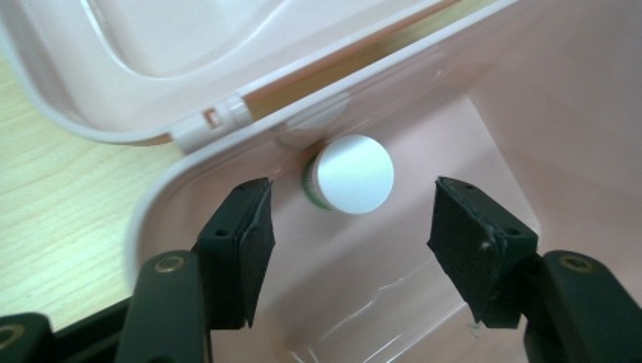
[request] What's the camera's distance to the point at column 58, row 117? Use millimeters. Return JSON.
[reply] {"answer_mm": 83}
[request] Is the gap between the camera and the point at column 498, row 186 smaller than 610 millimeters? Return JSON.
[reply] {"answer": true}
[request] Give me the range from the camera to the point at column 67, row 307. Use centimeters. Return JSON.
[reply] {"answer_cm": 18.4}
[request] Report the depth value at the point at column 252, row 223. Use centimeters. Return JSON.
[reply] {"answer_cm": 8.2}
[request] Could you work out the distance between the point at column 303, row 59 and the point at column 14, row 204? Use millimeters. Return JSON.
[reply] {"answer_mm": 194}
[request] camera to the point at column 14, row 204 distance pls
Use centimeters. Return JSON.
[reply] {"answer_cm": 18.2}
